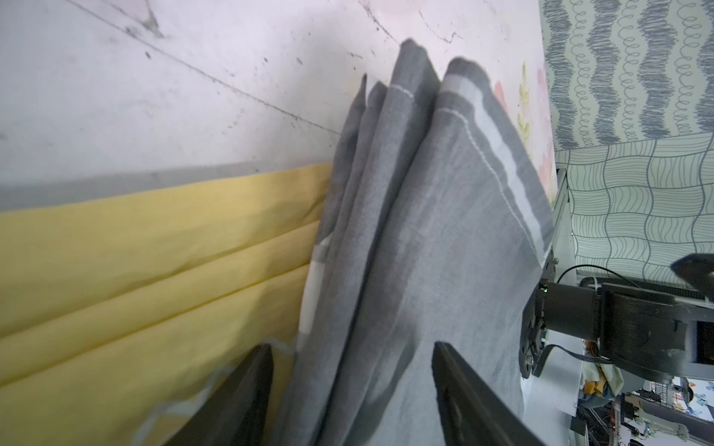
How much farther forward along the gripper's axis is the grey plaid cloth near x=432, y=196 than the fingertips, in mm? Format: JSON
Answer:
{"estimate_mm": 18}
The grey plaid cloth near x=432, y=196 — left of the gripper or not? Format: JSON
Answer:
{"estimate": false}
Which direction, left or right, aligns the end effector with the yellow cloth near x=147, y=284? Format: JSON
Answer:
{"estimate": "left"}
